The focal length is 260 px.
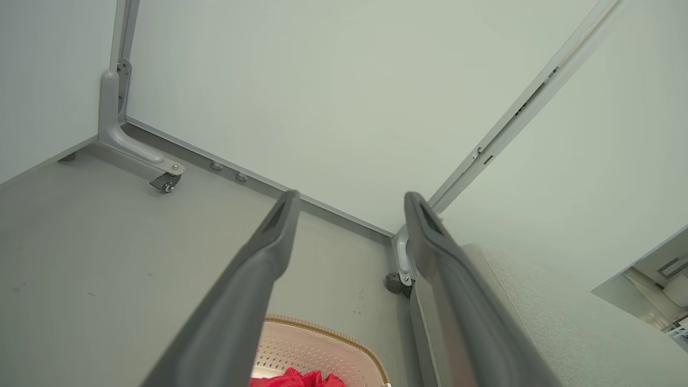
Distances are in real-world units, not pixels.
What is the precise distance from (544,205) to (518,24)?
61.0 cm

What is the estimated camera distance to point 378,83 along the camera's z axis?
0.69 meters

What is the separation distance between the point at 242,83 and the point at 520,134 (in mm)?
800

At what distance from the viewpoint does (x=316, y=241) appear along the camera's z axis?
0.85m

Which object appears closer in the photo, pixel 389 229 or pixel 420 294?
pixel 420 294

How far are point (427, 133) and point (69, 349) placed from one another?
2.898 feet

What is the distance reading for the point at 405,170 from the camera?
0.83 metres

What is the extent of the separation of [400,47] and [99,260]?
80.8 centimetres

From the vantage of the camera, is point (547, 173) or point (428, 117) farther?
point (547, 173)

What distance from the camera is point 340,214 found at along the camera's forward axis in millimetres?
920

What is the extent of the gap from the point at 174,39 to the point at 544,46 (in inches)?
36.07

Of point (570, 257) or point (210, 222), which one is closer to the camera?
point (210, 222)

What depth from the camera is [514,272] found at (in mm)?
598

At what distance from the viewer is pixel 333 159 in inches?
31.83

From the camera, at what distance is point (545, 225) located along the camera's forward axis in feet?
3.13

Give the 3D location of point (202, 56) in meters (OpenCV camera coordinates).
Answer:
(-0.355, -0.322, 0.647)

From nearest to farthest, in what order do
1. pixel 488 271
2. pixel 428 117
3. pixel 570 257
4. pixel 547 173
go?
1. pixel 488 271
2. pixel 428 117
3. pixel 547 173
4. pixel 570 257

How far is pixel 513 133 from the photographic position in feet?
2.53

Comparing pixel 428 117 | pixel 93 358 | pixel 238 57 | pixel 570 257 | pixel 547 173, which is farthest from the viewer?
pixel 570 257

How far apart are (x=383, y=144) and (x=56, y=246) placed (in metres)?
0.78

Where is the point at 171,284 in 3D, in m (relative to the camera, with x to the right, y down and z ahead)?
(-0.361, 0.208, 0.540)

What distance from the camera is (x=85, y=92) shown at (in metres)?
0.52

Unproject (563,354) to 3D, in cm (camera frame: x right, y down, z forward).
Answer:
(38.6, 29.9, 44.2)
